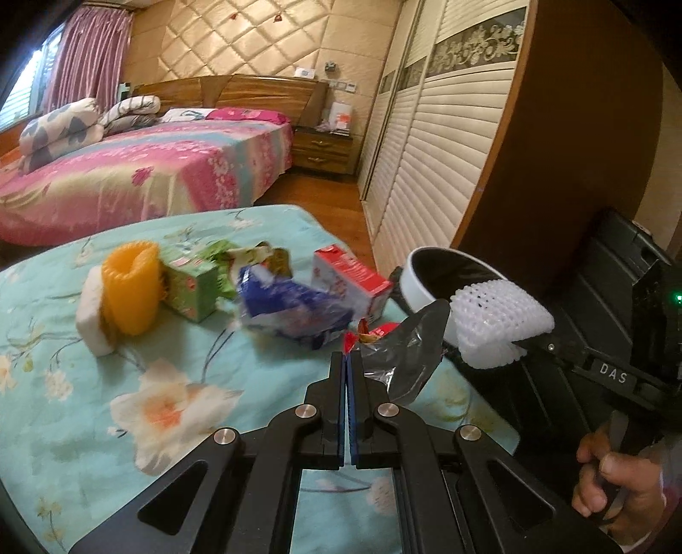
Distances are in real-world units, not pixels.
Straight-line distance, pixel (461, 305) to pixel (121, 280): 10.3 in.
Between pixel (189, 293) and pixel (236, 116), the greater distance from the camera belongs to pixel (236, 116).
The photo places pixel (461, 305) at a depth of 7.1 in.
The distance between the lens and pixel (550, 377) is 20.5 in.
